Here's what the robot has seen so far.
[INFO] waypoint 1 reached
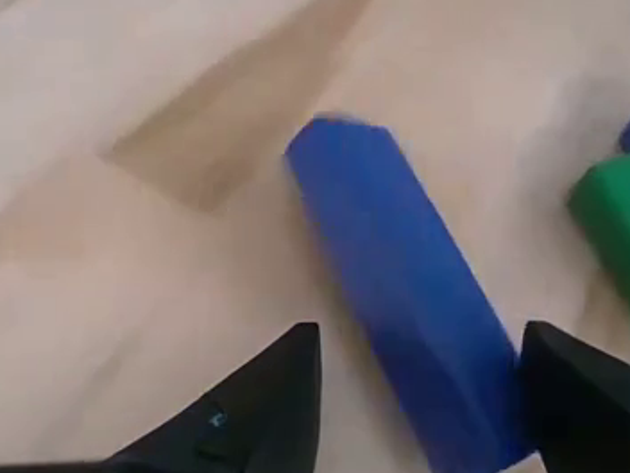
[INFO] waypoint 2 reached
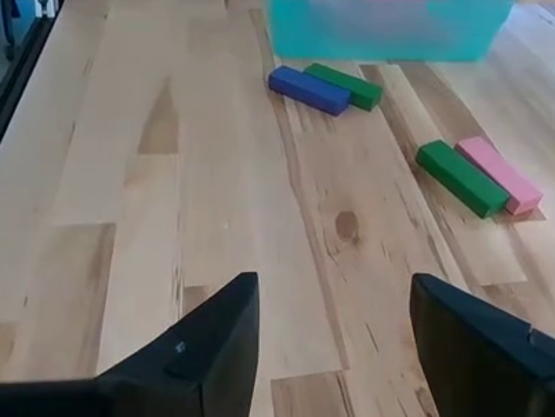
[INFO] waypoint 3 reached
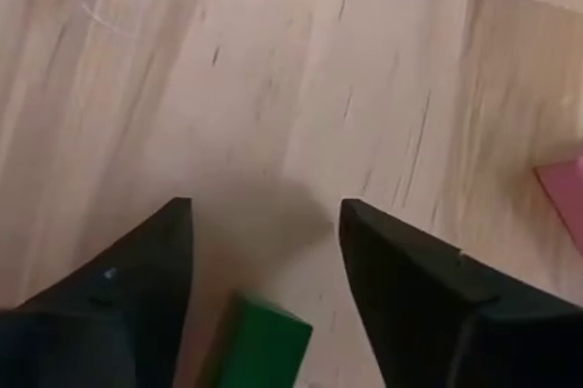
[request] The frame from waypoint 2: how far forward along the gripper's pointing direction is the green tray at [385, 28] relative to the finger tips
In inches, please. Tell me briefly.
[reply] I'd say 15.6 in.
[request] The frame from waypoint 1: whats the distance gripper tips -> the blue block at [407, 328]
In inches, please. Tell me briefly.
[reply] Roughly 0.4 in.
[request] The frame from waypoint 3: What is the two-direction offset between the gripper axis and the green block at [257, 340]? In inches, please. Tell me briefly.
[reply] Roughly 0.2 in left and 0.6 in down.
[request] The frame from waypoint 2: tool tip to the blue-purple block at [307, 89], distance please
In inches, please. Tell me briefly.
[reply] 12.6 in in a straight line.
